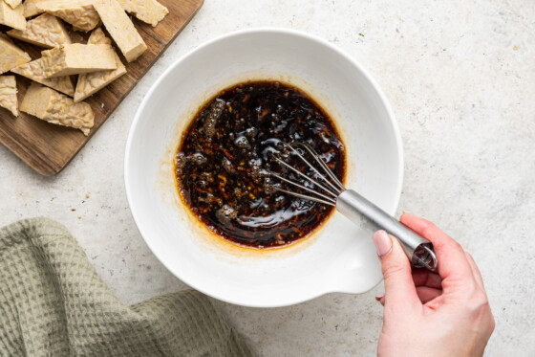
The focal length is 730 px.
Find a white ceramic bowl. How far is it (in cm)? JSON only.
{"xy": [298, 260], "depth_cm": 56.4}
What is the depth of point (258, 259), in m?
0.57
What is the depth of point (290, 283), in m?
0.55
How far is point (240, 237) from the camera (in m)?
0.57
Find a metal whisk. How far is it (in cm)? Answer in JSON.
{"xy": [355, 206], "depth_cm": 51.0}
